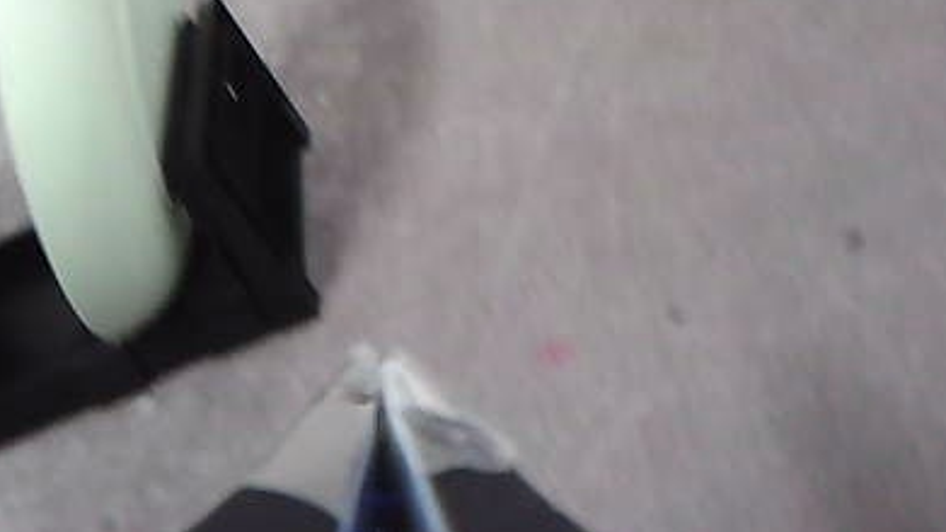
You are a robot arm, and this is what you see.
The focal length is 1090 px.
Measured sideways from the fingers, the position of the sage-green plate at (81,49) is 8.5 centimeters to the left.
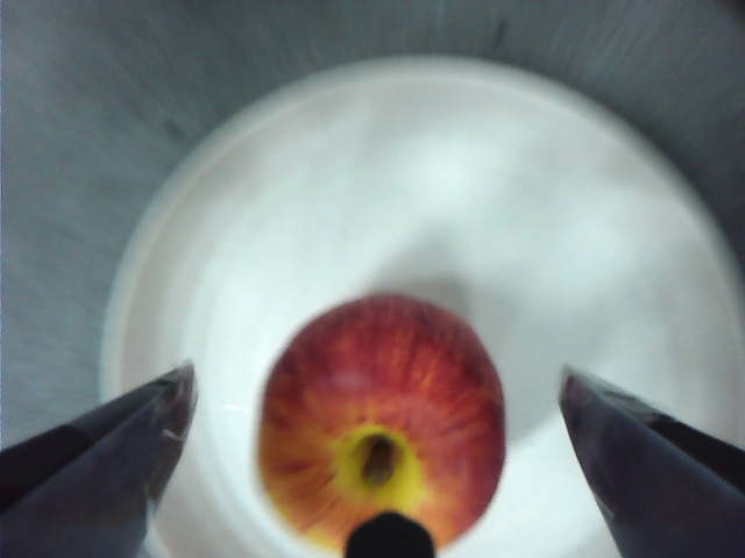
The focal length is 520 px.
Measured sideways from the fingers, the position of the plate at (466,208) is 2.8 centimeters to the right.
